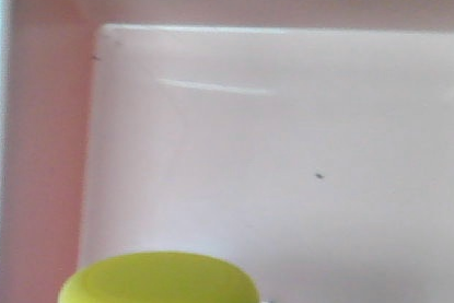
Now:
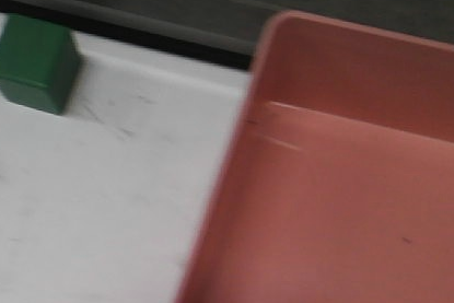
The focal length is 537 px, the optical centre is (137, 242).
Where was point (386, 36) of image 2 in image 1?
out of view
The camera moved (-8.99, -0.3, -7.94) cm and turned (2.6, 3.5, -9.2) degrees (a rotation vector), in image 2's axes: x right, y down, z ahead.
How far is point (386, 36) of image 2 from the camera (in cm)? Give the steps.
Match in image 1: out of view, so can't triangulate
Depth by eye ≈ 28.7 cm
